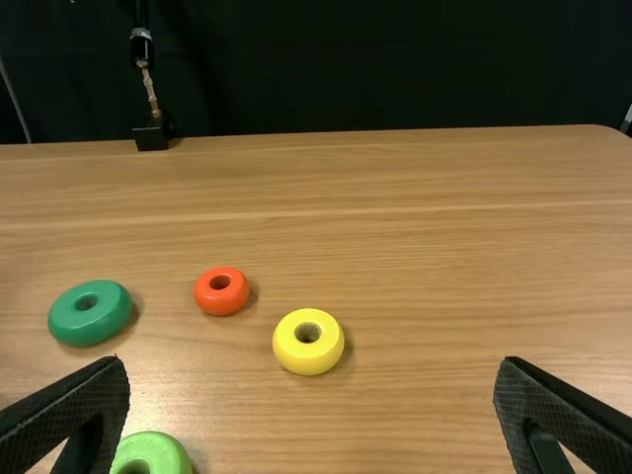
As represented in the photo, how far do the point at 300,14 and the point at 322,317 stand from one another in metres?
0.487

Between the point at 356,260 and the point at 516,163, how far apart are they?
292 millimetres

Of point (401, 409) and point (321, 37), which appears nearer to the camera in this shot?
point (401, 409)

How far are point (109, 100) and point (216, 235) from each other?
40.7cm

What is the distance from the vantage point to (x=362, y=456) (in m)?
0.213

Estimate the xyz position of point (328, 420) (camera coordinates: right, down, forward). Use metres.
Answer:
(0.011, 0.110, 0.232)

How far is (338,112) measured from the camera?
2.111ft

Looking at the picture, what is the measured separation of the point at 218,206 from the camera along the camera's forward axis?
1.423 ft

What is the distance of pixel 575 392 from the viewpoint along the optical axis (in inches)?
2.79

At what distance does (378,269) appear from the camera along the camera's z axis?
0.339 m

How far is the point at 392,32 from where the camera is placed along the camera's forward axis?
57.4 centimetres

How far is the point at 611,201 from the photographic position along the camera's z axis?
1.360 ft

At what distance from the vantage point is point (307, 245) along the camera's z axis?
371 mm

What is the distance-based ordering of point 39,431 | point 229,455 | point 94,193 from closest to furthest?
point 39,431 < point 229,455 < point 94,193

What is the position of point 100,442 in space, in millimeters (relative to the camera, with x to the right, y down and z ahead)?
(-46, 45, 84)

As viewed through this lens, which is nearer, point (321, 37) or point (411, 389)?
point (411, 389)

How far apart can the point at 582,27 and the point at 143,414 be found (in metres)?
0.740

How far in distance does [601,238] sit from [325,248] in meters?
0.266

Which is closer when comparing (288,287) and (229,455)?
(229,455)

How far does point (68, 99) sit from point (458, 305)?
0.674 meters

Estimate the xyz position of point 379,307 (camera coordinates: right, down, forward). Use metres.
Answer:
(0.055, 0.054, 0.303)

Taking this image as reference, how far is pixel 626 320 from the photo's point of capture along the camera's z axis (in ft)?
0.930

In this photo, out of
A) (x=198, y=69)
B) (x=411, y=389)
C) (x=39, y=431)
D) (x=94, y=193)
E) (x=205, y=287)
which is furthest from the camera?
(x=198, y=69)
